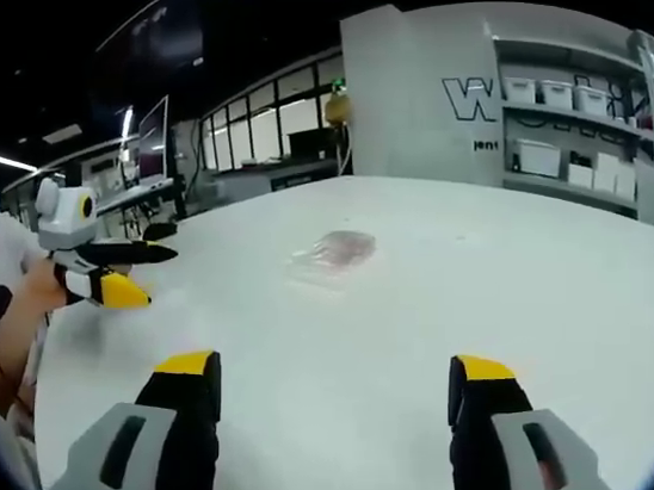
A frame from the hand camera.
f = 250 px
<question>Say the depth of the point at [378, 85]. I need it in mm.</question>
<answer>2138 millimeters.</answer>
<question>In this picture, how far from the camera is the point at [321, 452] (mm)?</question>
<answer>112 millimeters.</answer>
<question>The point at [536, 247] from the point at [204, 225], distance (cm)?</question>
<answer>72.9 centimeters.</answer>
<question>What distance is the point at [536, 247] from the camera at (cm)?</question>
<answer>31.1 centimeters.</answer>
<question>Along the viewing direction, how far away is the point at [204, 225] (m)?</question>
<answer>0.597 meters.</answer>
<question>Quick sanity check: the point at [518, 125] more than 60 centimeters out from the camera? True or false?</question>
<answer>True.</answer>
